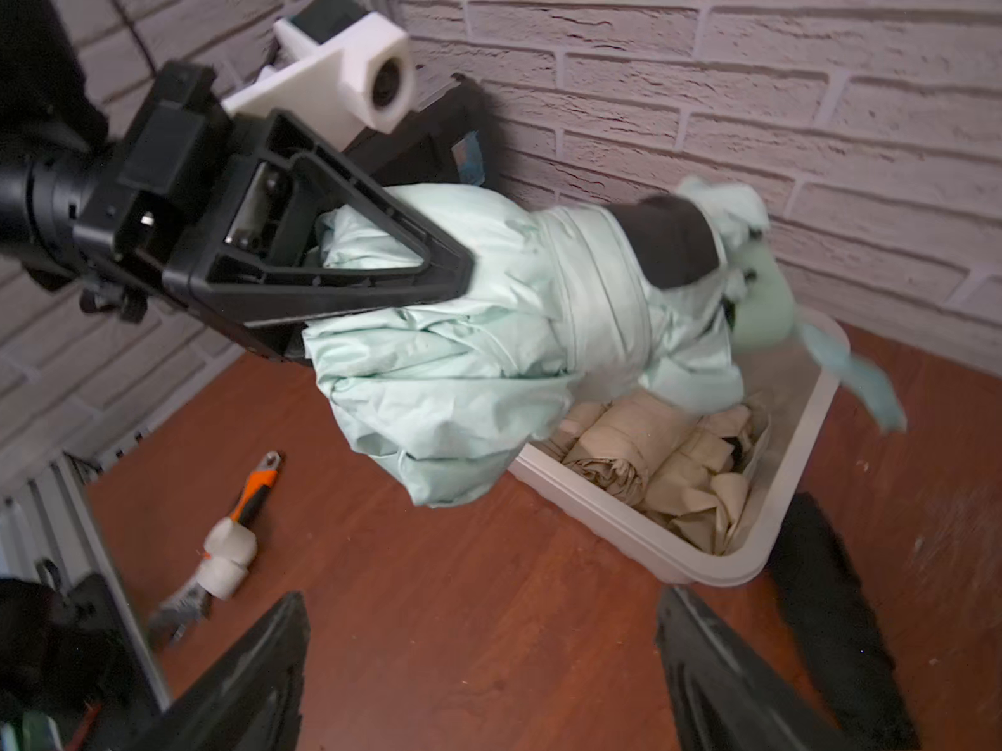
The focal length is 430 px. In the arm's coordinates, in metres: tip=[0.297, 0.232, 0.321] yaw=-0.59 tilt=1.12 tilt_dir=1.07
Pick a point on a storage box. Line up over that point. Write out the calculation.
Storage box: at (624, 530)
Going straight down, the gripper lands at: (555, 691)
Gap right in the picture ~ 0.055 m
Gap up in the picture ~ 0.072 m
Picture right, in the arm's axes = (cos(yaw), sin(yaw)) = (cos(-0.59), sin(-0.59)) = (0.831, -0.556)
Picture up, in the arm's axes = (-sin(yaw), cos(yaw)) = (0.556, 0.831)
Move = gap right * picture right + gap up * picture up = 0.055 * (0.831, -0.556) + 0.072 * (0.556, 0.831) = (0.086, 0.029) m
New position = tip + move = (0.297, 0.232) + (0.086, 0.029) = (0.383, 0.261) m
Length of the move = sqrt(0.086**2 + 0.029**2) = 0.091 m
Lined up to begin with (within 0.02 m)? 0.091 >= 0.02, so no
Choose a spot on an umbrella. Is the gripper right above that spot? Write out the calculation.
Umbrella: at (494, 316)
Going straight down, the gripper lands at: (555, 691)
Gap right in the picture ~ 0.000 m
Gap up in the picture ~ 0.094 m
Picture right, in the arm's axes = (cos(yaw), sin(yaw)) = (cos(-0.59), sin(-0.59)) = (0.831, -0.556)
Picture up, in the arm's axes = (-sin(yaw), cos(yaw)) = (0.556, 0.831)
Move = gap right * picture right + gap up * picture up = 0.000 * (0.831, -0.556) + 0.094 * (0.556, 0.831) = (0.052, 0.078) m
New position = tip + move = (0.297, 0.232) + (0.052, 0.078) = (0.349, 0.310) m
Length of the move = sqrt(0.052**2 + 0.078**2) = 0.094 m
Lined up (within 0.02 m)? 0.094 >= 0.02, so no
